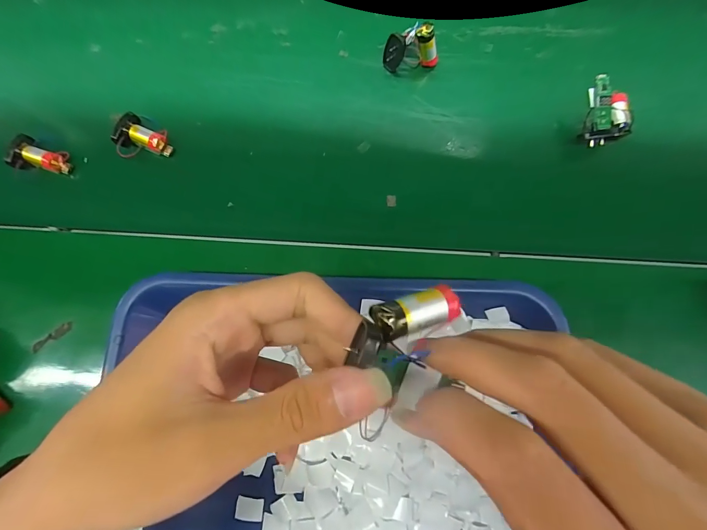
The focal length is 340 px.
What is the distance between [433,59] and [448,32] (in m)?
0.044

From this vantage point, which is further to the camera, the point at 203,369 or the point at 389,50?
the point at 389,50

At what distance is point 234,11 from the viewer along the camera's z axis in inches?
13.97

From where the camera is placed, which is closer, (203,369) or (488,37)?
(203,369)

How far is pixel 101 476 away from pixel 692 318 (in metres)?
0.390

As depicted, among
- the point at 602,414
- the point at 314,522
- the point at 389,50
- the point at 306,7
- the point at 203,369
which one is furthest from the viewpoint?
the point at 306,7

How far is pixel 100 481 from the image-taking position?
103mm

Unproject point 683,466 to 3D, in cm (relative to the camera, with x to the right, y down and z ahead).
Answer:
(8.8, 5.4, 9.1)

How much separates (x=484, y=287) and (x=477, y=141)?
161 millimetres

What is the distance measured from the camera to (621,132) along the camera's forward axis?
0.298 m

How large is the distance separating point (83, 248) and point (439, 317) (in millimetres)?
501

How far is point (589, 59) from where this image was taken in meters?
0.328

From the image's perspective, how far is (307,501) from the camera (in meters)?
0.248

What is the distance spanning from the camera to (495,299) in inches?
10.24

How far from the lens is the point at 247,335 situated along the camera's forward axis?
13.5 cm

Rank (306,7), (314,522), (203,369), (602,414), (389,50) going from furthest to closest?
(306,7) > (389,50) > (314,522) > (203,369) > (602,414)

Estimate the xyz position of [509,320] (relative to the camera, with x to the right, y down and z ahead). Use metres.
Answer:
(0.121, 0.043, 0.264)

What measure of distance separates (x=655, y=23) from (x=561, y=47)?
0.336 ft

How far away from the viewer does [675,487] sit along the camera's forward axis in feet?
0.286

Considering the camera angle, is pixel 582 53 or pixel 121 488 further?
pixel 582 53

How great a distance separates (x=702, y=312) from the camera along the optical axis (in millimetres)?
276

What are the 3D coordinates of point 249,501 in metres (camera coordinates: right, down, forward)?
(-0.077, 0.175, 0.253)

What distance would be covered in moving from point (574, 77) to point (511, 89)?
57mm
